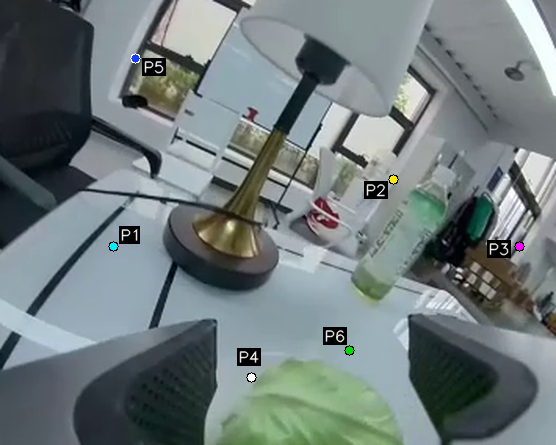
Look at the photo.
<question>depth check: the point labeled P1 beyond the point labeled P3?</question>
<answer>no</answer>
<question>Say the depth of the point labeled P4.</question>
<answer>about 0.15 meters</answer>
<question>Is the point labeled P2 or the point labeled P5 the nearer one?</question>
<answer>the point labeled P5</answer>
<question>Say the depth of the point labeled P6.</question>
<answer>about 0.22 meters</answer>
